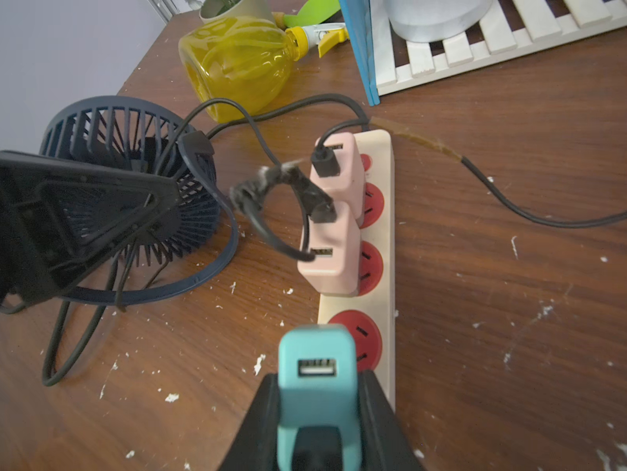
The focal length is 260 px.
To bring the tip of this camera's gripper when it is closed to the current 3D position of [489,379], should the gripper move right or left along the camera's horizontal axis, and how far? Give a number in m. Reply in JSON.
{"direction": "right", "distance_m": 0.099}

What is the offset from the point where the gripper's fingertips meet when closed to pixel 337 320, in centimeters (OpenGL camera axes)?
(1.4, 0.4, -6.2)

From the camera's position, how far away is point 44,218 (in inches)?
5.24

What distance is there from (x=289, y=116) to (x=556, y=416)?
0.306m

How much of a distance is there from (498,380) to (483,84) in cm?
21.2

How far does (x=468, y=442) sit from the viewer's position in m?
0.142

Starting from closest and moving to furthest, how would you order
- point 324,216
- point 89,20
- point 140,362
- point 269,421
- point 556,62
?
1. point 269,421
2. point 324,216
3. point 556,62
4. point 140,362
5. point 89,20

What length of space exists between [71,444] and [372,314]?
0.300 m

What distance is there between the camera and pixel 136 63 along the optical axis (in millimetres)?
573

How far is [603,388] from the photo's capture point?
13.2cm

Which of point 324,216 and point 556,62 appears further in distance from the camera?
point 556,62

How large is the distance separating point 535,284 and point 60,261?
0.880 feet

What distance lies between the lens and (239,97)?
288 millimetres

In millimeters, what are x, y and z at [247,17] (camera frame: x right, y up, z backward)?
(-69, 211, -274)

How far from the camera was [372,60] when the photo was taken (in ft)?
0.834

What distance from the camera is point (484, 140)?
0.203 meters

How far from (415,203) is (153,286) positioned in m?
0.262

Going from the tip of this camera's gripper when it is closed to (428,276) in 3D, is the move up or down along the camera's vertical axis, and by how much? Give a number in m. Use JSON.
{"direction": "up", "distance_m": 0.025}

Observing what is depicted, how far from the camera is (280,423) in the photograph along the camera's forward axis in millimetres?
70

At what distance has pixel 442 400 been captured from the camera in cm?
15.3

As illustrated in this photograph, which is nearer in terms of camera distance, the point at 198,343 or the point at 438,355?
the point at 438,355

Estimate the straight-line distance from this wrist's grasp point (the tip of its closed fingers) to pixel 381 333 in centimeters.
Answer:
6.5

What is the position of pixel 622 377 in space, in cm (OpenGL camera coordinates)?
(15.4, -6.6, -13.1)

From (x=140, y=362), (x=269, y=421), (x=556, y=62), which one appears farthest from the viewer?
(x=140, y=362)

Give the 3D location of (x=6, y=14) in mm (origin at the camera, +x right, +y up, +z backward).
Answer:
(-479, 319, -408)

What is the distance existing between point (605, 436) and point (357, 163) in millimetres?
176

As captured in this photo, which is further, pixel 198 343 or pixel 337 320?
pixel 198 343
